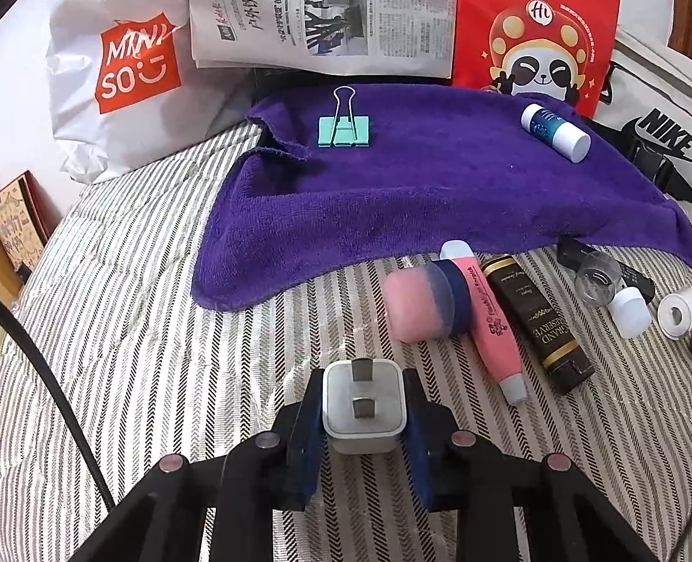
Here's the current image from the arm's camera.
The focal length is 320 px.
Taking the white plug adapter @ (x=364, y=413) as the closer one, how much farther is the dark tube @ (x=544, y=324)? Answer: 0.039 m
Work out how far the green binder clip @ (x=344, y=131) is from the camera's viewpoint. Answer: 0.242 m
What's the distance from my viewpoint to the pink-and-blue case @ (x=424, y=306)? Answer: 0.130 m
Find the distance between the pink-and-blue case @ (x=424, y=306) and the green binder clip @ (x=344, y=131). Answer: 0.177 m
Can you tell how far the blue-and-white bottle @ (x=555, y=132) is from the camera? Answer: 0.242 m
